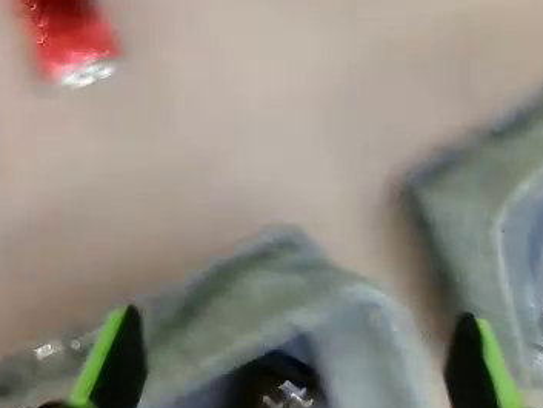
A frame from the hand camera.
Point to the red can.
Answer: (46, 5)
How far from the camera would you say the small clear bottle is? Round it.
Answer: I don't see a small clear bottle.
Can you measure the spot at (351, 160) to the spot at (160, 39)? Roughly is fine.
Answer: ~152 millimeters
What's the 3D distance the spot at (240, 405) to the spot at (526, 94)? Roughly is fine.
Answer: ~326 millimeters
